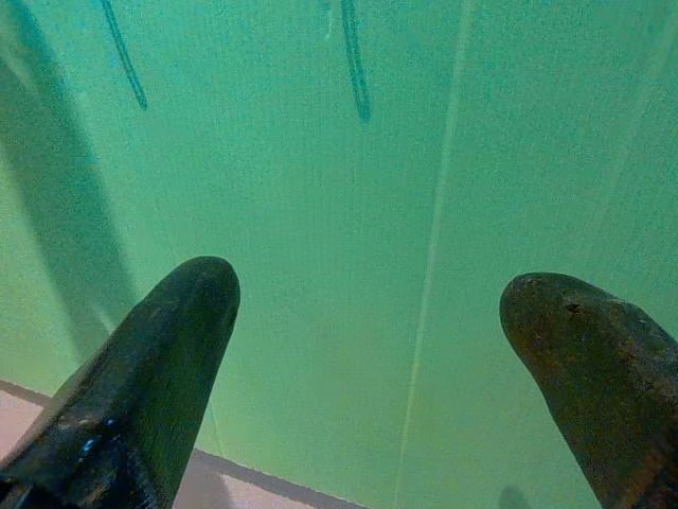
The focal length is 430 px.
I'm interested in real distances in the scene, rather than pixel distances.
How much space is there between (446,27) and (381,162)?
0.05m

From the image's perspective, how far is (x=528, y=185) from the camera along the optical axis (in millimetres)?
138

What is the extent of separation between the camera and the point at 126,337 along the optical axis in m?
0.06

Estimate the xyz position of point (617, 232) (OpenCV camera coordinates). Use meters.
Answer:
(0.089, -0.005, 0.137)

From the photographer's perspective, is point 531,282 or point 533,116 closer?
point 531,282

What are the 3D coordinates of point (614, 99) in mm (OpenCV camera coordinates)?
(77, -41, 119)

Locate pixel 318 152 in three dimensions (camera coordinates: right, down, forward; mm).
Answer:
(-8, -34, 154)

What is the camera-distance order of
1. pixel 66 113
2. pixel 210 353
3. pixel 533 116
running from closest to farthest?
pixel 210 353
pixel 533 116
pixel 66 113

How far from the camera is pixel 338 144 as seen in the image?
15.1cm

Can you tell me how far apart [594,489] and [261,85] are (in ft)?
0.47

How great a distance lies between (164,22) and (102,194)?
91 millimetres

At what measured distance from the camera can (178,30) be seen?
147 millimetres

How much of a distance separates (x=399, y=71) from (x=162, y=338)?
106mm

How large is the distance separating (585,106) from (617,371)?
86 mm

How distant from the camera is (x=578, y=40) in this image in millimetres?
115

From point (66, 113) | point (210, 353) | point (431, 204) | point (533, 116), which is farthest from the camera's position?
point (66, 113)

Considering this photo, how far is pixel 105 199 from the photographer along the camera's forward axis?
202 millimetres

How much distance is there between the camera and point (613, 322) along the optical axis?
70mm

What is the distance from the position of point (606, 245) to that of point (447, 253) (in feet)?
0.17

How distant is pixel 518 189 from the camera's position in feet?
0.46

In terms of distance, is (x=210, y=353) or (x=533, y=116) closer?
(x=210, y=353)

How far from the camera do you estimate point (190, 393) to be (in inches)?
2.84

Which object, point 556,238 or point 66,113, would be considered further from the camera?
point 66,113
